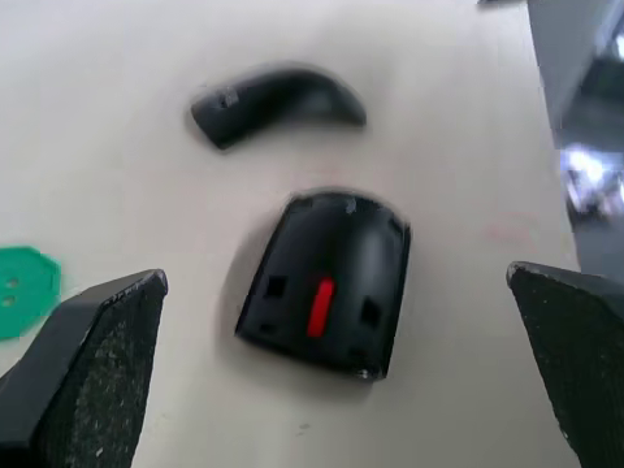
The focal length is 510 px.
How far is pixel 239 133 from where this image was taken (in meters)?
0.296

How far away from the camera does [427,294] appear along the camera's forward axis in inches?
9.24

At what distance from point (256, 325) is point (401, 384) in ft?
0.197

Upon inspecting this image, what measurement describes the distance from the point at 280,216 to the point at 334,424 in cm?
11.0

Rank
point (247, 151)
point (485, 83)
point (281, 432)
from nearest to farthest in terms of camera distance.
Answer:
point (281, 432), point (247, 151), point (485, 83)

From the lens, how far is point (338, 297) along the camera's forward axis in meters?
0.194

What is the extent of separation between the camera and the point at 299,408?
0.598 ft

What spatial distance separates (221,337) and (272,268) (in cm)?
3.4

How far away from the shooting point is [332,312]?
19.0cm

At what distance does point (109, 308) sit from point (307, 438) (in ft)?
0.397

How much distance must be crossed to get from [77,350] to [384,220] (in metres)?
0.176

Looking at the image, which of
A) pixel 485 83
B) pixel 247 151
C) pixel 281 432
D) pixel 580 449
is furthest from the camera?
pixel 485 83

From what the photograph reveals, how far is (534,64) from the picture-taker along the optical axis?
1.498 feet

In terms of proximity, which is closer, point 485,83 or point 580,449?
point 580,449

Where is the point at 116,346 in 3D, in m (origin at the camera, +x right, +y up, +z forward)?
(-0.029, -0.017, 0.074)

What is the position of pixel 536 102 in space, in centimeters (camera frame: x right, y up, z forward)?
(17.4, 10.2, 40.0)

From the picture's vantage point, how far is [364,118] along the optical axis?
33.6 cm

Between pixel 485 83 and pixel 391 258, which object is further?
pixel 485 83

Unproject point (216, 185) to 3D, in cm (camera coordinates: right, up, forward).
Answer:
(-5.0, 2.5, 26.5)

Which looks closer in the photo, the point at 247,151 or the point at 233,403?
the point at 233,403

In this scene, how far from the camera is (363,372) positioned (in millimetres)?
188

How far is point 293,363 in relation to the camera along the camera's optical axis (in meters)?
0.196

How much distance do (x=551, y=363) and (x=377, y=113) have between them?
10.87 inches
